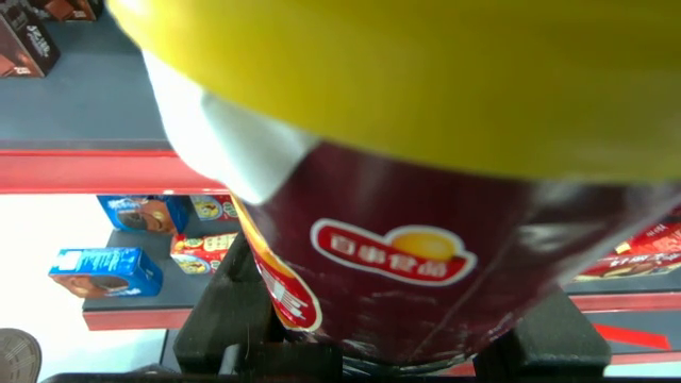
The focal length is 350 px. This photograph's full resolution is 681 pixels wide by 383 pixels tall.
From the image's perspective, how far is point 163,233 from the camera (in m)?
0.659

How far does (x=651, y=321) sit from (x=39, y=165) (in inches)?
54.42

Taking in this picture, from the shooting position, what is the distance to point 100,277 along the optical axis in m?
0.553

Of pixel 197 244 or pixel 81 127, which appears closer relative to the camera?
pixel 81 127

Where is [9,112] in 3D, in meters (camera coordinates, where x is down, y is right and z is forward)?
(-0.071, -0.289, 0.296)

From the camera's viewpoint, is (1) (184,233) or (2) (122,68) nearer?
(2) (122,68)

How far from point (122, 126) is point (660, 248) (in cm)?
80.2

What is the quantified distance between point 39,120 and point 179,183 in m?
0.133

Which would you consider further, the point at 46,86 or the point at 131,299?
the point at 131,299

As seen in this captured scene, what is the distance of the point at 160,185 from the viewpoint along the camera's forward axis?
291mm

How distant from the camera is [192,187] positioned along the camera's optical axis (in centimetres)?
29.6

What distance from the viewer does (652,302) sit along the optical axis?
67.6 centimetres

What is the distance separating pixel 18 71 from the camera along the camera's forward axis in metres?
0.318

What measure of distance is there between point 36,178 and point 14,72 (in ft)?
0.387

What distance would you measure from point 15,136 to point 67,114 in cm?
4.1

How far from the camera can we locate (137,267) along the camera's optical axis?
0.564 m

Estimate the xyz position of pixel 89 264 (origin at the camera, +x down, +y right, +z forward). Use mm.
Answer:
(114, -413, 559)

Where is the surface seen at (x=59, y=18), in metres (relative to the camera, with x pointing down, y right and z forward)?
(-0.192, -0.310, 0.375)

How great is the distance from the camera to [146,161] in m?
0.280

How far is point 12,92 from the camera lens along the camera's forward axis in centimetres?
31.1

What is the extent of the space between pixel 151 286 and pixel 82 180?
36.2cm
